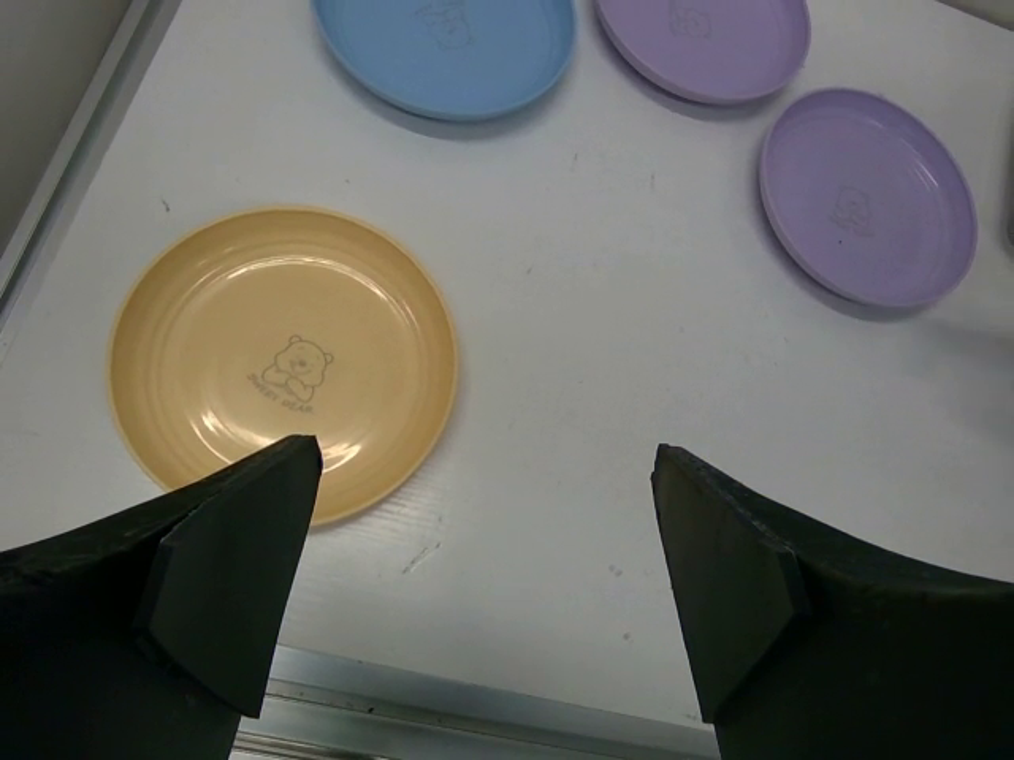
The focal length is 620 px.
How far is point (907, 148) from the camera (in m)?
0.54
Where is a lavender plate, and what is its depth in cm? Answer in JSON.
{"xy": [709, 51], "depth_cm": 52.3}
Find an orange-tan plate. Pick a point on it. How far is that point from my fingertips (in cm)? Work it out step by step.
Where the fingertips would meet: pixel (481, 455), depth ≈ 14.9 cm
Orange-tan plate: pixel (279, 323), depth ≈ 38.8 cm
Ahead = object depth - fingertip depth = 38.8 - 14.9 = 23.9 cm
Right of the fingertips ≈ -13.6 cm
Down from the fingertips ≈ -5.5 cm
Straight-line distance = √(ahead² + right² + down²) = √(23.9² + (-13.6)² + (-5.5)²) = 28.0 cm
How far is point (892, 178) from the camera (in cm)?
53.2
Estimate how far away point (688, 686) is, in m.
0.39
